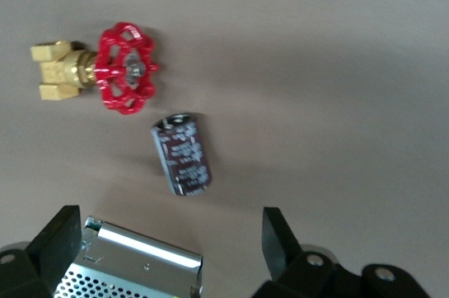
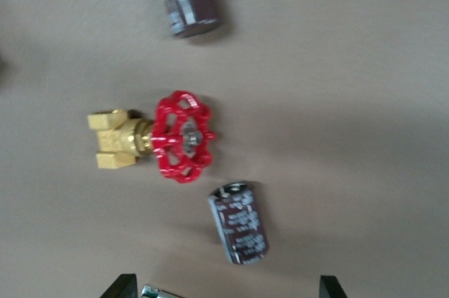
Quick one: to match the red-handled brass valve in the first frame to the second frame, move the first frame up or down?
down
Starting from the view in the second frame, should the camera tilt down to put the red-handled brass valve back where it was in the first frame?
yes
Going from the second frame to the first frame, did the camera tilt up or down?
down
